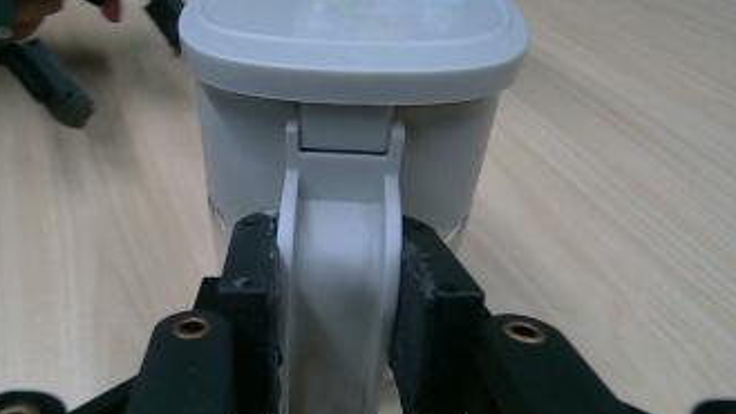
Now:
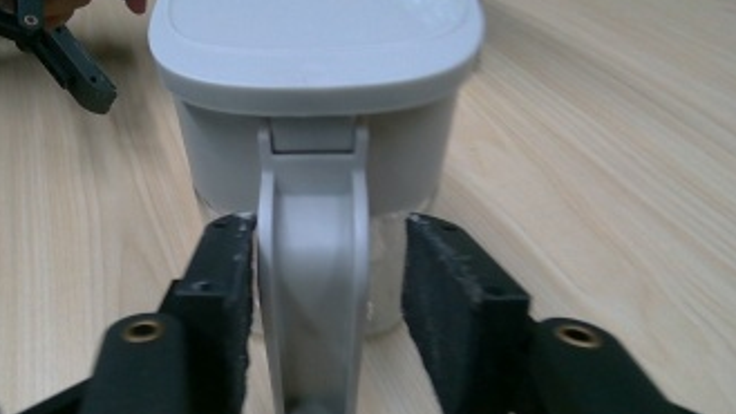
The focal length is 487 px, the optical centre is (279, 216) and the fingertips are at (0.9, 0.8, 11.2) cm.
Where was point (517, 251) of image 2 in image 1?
[494, 270]
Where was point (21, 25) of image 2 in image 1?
out of view
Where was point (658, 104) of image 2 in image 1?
[627, 121]
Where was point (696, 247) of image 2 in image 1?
[663, 264]
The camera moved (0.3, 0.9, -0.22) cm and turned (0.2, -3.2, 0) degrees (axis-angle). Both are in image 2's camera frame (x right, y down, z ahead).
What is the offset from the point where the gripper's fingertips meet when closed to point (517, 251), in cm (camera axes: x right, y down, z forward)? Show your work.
Match in image 1: (494, 270)
Lens distortion: small
With the camera's turn undone = (494, 270) rotated by (-0.2, 3.2, 0) degrees = (527, 273)
Parallax in y = 273 - 251 = 22 px
Pixels from centre = 273 - 216 = 57 px
Depth = (focal length * move down - pixels from centre * move ahead) / parallax = (487 * 0.9 - 57 * (-0.22)) / 22 = (438.3 - (-12.54)) / 22 = 450.84 / 22 = 20.5 cm
Right of the camera = (x - centre x) * depth / focal length = (517 - 279) * 20.5 / 487 = 10.0 cm
Down from the camera = (y - centre y) * depth / focal length = (251 - 216) * 20.5 / 487 = 1.5 cm
From the fingertips = (right, down, depth) - fingertips = (10.0, 1.5, 20.5) - (0.9, 0.8, 11.2) = (9.1, 0.7, 9.3) cm
Would the fingertips close on that exact spot? no
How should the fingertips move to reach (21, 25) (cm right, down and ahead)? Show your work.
Match in image 1: out of view, so can't triangulate
Depth: about 20.2 cm
Right of the camera = (x - centre x) * depth / focal length = (21 - 279) * 20.2 / 487 = -10.7 cm
Down from the camera = (y - centre y) * depth / focal length = (25 - 216) * 20.2 / 487 = -7.9 cm
From the fingertips = (right, down, depth) - fingertips = (-10.7, -7.9, 20.2) - (0.9, 0.8, 11.2) = (-11.6, -8.7, 9.0) cm
Would the fingertips close on that exact spot? no
